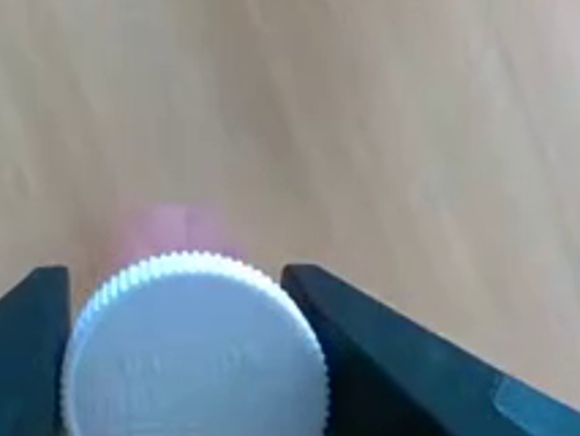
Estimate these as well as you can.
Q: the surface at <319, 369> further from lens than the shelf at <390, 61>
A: no
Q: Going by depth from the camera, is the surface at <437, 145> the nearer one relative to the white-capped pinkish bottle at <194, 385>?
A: no
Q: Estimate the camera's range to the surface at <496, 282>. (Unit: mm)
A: 181
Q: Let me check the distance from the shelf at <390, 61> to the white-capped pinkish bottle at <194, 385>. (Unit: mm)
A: 102
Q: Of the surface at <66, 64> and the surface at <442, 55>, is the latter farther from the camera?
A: yes
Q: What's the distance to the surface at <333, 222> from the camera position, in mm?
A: 171
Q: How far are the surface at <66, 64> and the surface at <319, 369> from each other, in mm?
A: 87
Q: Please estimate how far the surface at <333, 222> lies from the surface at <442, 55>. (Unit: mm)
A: 39
